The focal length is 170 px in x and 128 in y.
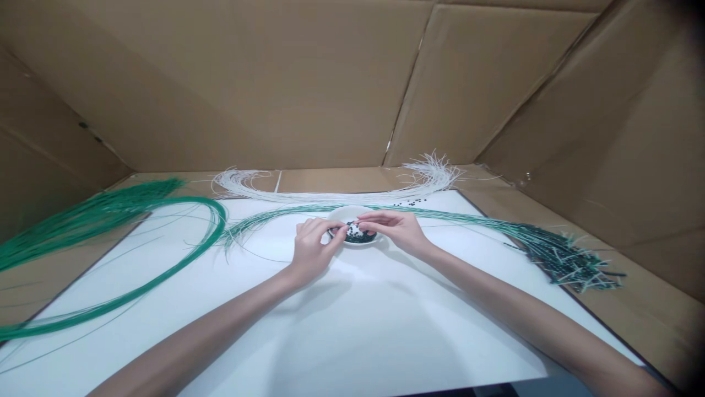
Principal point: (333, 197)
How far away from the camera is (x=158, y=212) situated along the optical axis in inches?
16.01

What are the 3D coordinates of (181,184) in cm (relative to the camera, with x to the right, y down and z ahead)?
(-42.2, -4.9, 48.2)

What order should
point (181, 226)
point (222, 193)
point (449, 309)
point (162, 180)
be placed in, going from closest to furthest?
point (449, 309)
point (181, 226)
point (222, 193)
point (162, 180)

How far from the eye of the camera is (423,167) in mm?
582

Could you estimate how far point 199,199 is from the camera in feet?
1.443

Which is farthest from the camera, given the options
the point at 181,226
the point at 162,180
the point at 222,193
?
the point at 162,180

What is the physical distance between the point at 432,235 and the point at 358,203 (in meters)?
0.182

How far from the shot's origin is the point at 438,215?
0.409 m

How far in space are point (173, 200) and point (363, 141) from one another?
1.044m

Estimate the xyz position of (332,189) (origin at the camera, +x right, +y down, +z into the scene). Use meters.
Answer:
(-0.011, -0.078, 1.240)

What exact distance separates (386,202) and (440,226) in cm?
13.6

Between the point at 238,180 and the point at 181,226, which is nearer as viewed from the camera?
the point at 181,226

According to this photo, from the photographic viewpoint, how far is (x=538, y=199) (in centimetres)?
45.9

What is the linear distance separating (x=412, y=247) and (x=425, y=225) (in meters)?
0.165

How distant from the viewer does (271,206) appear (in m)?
0.423

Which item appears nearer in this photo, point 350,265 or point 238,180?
point 350,265

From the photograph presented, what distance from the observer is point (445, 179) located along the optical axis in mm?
493

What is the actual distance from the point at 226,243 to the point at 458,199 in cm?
56.1

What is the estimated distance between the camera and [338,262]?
12.15 inches

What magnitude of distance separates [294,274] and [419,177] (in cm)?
48.7

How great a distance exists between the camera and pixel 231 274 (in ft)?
0.958

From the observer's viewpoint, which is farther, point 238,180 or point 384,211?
point 238,180

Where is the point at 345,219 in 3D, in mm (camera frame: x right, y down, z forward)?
(22, 55, 339)
